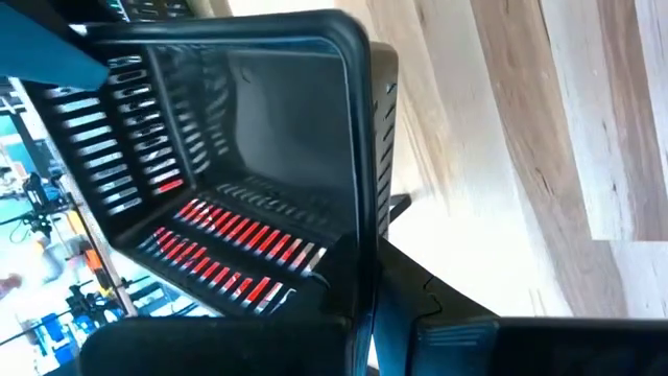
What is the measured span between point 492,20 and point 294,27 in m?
0.236

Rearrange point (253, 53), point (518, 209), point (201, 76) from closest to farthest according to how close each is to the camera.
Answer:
1. point (253, 53)
2. point (201, 76)
3. point (518, 209)

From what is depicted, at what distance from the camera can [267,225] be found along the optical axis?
0.594ft

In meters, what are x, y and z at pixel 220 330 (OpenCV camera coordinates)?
(-0.012, 0.014, 0.034)

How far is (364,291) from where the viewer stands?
8.9 centimetres

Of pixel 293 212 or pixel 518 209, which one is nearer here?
pixel 293 212

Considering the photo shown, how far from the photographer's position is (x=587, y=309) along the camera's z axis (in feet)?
0.904

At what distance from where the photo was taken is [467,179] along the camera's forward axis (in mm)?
309

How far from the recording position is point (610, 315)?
265 mm

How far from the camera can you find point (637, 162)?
0.221m

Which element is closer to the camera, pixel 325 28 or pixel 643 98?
pixel 325 28

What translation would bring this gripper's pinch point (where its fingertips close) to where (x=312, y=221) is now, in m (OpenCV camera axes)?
(-0.022, -0.003, 0.066)

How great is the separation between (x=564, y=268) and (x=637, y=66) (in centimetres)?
15.8

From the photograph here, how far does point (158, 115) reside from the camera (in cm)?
18.5

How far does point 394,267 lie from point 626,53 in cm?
23.3

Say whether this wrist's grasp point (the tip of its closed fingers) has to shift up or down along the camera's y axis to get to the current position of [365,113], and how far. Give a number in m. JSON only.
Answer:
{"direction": "up", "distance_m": 0.036}

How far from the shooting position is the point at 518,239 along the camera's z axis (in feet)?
0.969

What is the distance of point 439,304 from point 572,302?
29.2 centimetres

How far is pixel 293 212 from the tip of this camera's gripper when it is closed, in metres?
0.078

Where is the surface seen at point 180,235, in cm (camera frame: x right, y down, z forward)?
(-8.4, 2.4, 18.0)

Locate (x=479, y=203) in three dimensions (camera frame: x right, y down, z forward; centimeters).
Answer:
(13.1, 1.1, 30.8)

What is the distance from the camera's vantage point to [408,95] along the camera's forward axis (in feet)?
1.049

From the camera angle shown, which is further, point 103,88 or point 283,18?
point 103,88

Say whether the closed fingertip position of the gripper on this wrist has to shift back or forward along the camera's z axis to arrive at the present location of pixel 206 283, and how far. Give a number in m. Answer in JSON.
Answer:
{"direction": "forward", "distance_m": 0.047}

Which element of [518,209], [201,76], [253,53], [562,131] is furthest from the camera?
[518,209]

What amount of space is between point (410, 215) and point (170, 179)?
250 mm
